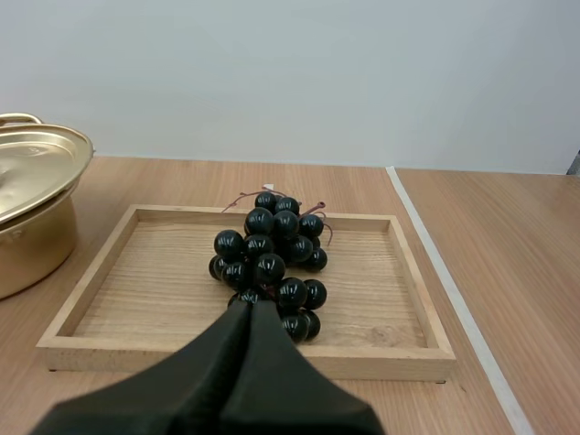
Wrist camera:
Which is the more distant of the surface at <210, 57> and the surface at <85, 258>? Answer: the surface at <210, 57>
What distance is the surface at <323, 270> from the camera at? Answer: about 30.1 cm
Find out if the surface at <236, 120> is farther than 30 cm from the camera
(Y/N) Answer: Y
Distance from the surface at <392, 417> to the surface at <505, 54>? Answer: about 40.7 cm
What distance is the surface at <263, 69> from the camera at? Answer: about 41.1 cm
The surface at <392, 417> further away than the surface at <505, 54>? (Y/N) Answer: N
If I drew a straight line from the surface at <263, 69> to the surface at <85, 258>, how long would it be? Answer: about 27.5 cm
